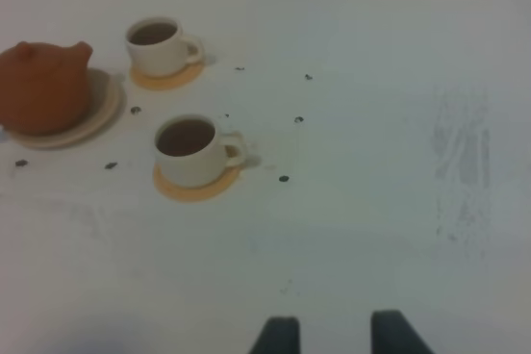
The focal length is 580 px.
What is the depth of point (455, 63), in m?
0.562
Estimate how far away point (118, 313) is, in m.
0.410
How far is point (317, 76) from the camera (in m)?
0.568
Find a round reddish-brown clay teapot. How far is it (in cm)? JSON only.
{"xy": [43, 76], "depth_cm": 50.0}
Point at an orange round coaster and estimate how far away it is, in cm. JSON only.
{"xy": [169, 83], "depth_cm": 57.4}
